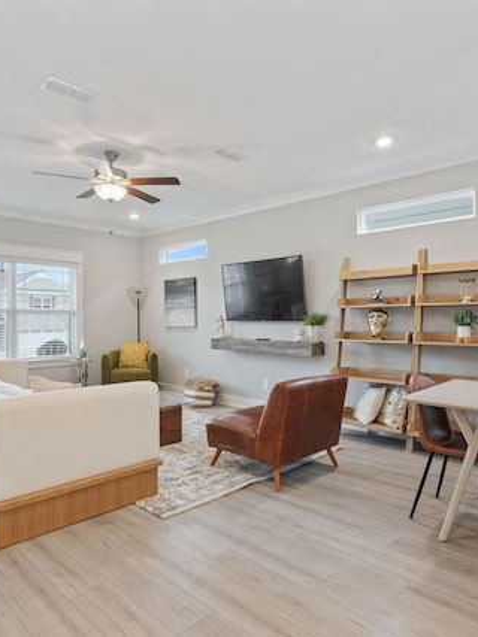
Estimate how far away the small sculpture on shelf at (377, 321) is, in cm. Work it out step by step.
Edge pixels: (378, 308), (378, 338)
Real size ≈ 31.4 cm
Size in pixels = 338 − 308 = 30 px
Focal length ≈ 440 px
Distance from the camera = focal length × real size ÷ size in pixels = 440 × 31.4 ÷ 30 = 460.5 cm
